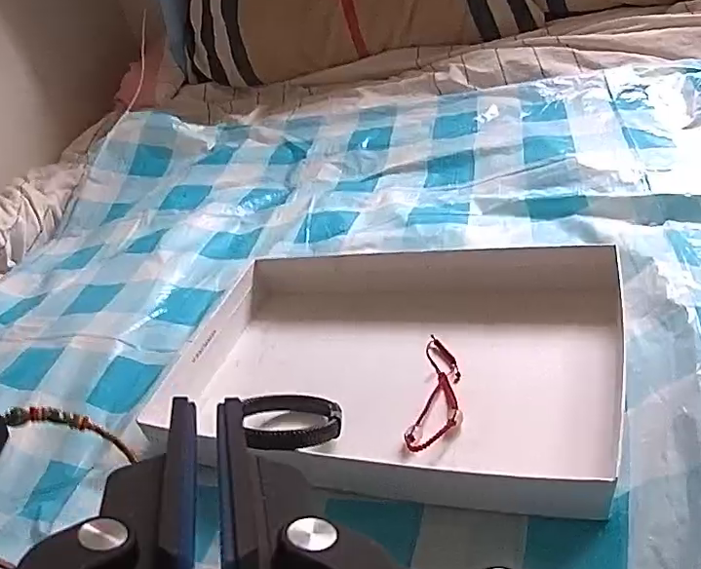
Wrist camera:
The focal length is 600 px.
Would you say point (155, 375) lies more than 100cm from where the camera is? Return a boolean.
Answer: False
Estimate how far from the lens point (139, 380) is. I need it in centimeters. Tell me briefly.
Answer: Roughly 45.9cm.
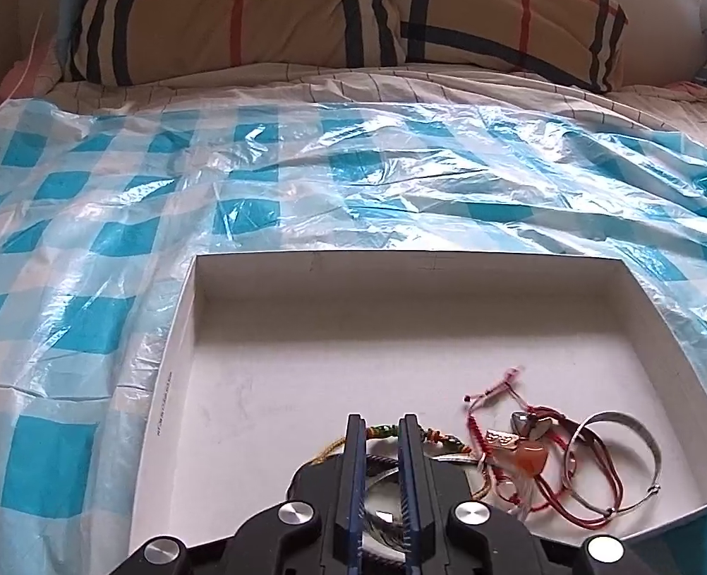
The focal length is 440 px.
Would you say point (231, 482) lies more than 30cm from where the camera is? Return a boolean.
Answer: False
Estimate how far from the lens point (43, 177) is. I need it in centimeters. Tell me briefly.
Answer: Roughly 41.4cm.
